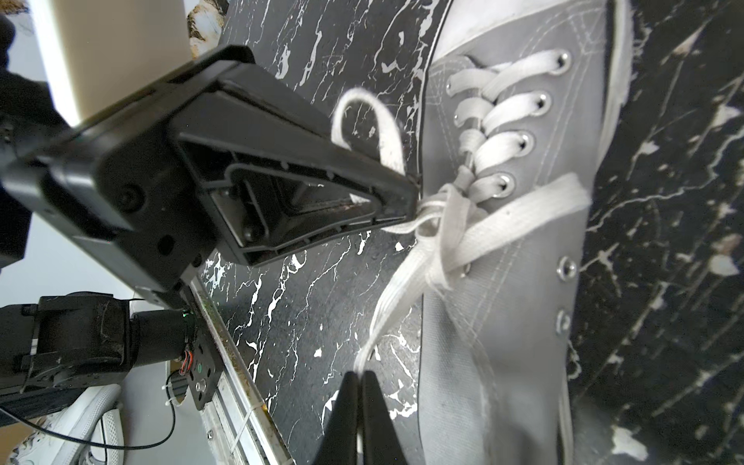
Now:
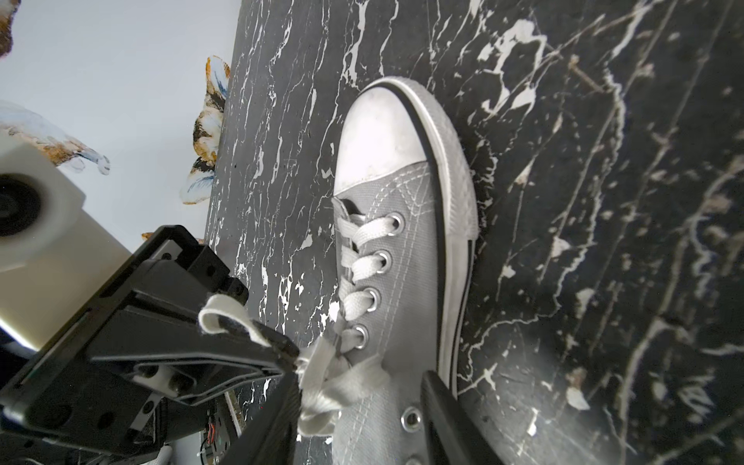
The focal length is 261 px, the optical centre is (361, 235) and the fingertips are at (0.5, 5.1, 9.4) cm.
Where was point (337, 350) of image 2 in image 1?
[470, 200]
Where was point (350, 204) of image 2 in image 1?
[473, 59]
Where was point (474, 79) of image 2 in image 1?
out of view
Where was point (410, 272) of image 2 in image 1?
[575, 116]
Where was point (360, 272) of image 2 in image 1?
[506, 115]
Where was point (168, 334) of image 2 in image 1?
[278, 134]
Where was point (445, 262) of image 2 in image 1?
[604, 116]
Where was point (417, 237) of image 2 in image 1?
[585, 80]
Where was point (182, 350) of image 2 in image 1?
[297, 156]
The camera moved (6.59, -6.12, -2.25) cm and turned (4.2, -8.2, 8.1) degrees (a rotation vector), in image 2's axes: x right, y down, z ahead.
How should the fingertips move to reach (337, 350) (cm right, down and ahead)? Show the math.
Same point in image 1: (470, 200)
Lens distortion: small
Without the rotation = (470, 200) rotated by (-4.2, 8.2, -8.1) degrees = (510, 199)
Parallax in x = 510 - 337 = 173 px
Pixels from centre = 510 - 361 = 149 px
Depth = (focal length * move right - pixels from centre * move ahead) / parallax = (261 * 6.59 - 149 * (-2.25)) / 173 = (1719.99 - (-335.25)) / 173 = 2055.24 / 173 = 11.9 cm
Right of the camera: about -1.1 cm
Down from the camera: about 4.9 cm
Offset = (right, down, depth) - fingertips = (-1.1, 4.9, 11.9) - (0.5, 5.1, 9.4) = (-1.6, -0.2, 2.5) cm
Between the fingers? no
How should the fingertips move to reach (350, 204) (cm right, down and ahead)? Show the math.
Same point in image 1: (473, 59)
Lens distortion: small
Without the rotation = (473, 59) rotated by (-4.2, 8.2, -8.1) degrees = (487, 58)
Parallax in y = 58 - 204 = -146 px
Pixels from centre = 58 - 235 = -177 px
Depth = (focal length * move down - pixels from centre * move ahead) / parallax = (261 * (-6.12) - (-177) * (-2.25)) / (-146) = (-1597.32 - 398.25) / (-146) = -1995.57 / (-146) = 13.7 cm
Right of the camera = (x - centre x) * depth / focal length = (350 - 361) * 13.7 / 261 = -0.6 cm
Down from the camera = (y - centre y) * depth / focal length = (204 - 235) * 13.7 / 261 = -1.6 cm
Offset = (right, down, depth) - fingertips = (-0.6, -1.6, 13.7) - (0.5, 5.1, 9.4) = (-1.1, -6.7, 4.3) cm
Between the fingers? no
